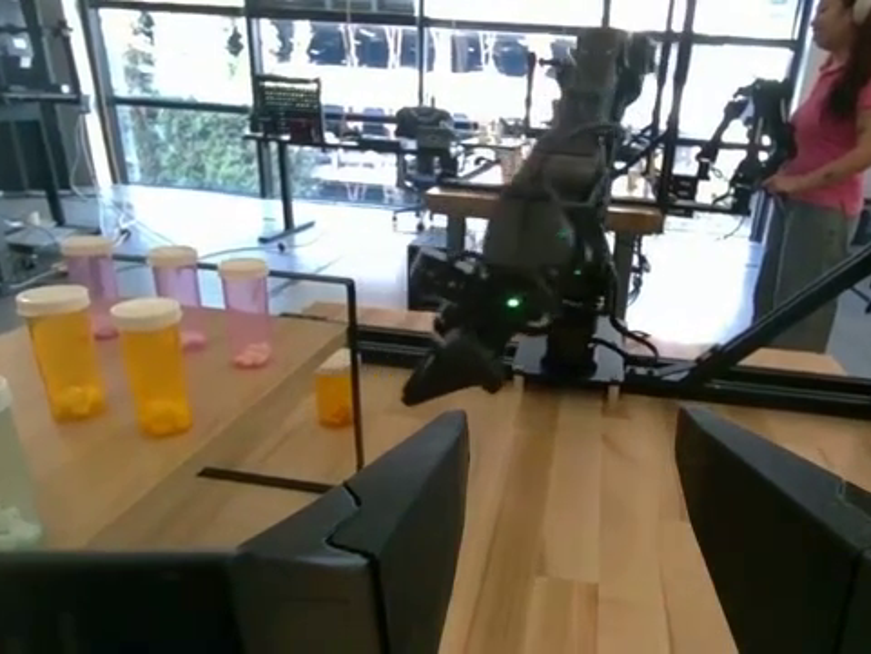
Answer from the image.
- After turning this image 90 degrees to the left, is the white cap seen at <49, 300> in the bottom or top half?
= bottom
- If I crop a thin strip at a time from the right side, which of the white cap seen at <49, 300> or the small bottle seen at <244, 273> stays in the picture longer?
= the white cap
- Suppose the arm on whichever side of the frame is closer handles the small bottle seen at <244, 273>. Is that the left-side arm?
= yes
